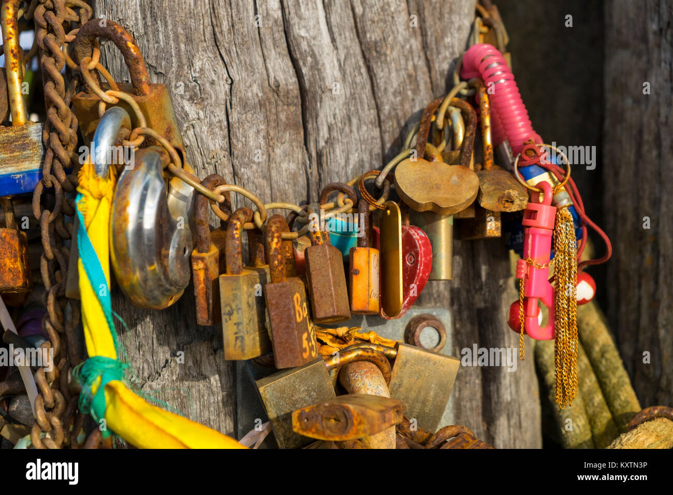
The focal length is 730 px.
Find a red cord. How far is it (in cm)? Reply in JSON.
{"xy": [576, 204], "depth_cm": 39.1}
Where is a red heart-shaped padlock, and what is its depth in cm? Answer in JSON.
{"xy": [410, 266], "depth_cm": 37.4}
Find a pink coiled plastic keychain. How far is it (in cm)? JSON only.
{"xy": [500, 96], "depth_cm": 40.0}
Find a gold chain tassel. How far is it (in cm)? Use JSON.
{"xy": [566, 309], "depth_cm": 38.4}
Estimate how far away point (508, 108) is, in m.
0.401
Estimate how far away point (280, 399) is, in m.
0.356
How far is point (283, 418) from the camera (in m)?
0.356
